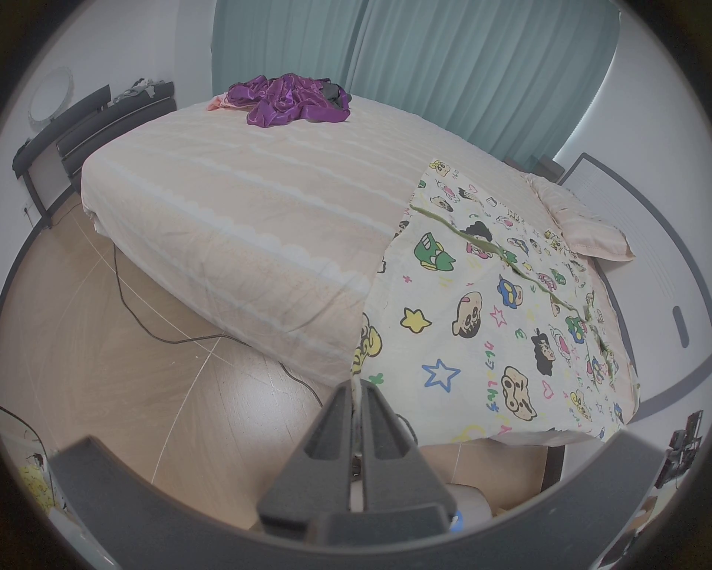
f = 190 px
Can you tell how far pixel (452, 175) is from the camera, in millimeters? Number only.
354

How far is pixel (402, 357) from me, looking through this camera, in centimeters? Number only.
11.5

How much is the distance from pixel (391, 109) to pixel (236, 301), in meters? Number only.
1.264

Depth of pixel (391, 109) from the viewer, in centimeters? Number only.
85.0

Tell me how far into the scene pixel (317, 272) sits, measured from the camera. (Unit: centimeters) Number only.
16.0

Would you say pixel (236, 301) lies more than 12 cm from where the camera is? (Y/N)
Y

